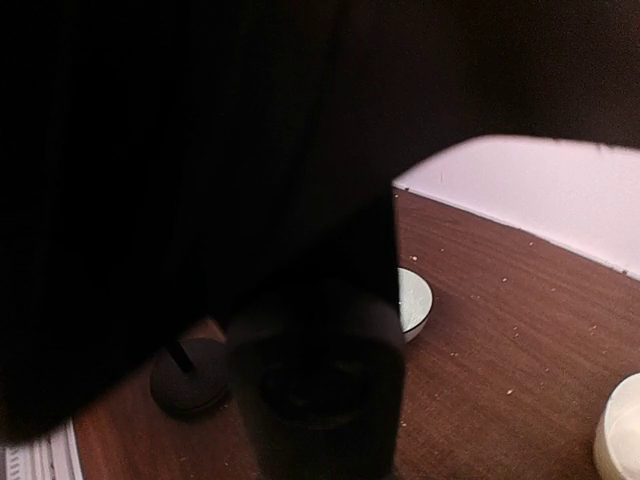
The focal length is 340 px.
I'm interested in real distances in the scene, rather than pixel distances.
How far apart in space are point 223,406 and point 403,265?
0.310 m

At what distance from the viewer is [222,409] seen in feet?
1.054

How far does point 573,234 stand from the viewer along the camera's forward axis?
45.2cm

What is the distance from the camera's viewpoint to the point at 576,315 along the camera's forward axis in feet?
1.110

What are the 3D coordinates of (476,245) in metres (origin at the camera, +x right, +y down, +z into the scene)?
(0.238, 0.012, 0.497)

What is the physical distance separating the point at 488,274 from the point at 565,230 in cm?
18.1

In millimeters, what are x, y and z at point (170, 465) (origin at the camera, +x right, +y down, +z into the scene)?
(-155, 229, 264)

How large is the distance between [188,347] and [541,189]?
575 mm

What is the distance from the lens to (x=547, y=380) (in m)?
0.280

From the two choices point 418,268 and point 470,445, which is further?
point 418,268

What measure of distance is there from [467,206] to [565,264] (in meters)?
0.232

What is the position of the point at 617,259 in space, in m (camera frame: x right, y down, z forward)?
(0.462, 0.034, 0.396)

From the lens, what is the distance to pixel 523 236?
495 millimetres

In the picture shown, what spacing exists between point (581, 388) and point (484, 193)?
0.395m

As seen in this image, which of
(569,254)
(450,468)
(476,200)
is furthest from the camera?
(476,200)

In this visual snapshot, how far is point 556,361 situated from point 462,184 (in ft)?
1.286

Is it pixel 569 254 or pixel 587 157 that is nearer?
pixel 587 157

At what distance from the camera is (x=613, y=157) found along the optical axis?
1.162 ft

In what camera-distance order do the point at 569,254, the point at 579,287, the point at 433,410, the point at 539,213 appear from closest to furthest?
the point at 433,410 < the point at 579,287 < the point at 569,254 < the point at 539,213

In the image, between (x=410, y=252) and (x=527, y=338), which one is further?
(x=410, y=252)

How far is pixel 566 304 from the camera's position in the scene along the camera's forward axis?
1.172 feet

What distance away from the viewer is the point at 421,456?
0.819ft

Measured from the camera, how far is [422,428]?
10.78 inches
